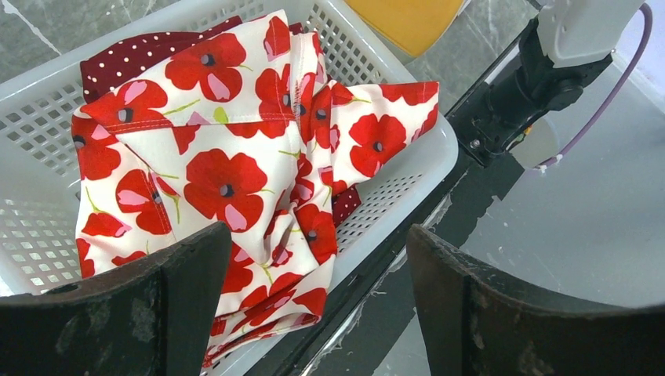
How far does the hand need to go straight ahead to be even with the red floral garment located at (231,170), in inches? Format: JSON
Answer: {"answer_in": 3.4}
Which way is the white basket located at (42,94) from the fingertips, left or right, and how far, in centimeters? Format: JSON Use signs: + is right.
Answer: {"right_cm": -21.2}
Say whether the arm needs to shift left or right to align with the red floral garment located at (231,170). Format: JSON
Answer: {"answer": "left"}
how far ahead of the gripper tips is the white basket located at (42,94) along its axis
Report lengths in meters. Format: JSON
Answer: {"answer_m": 0.132}
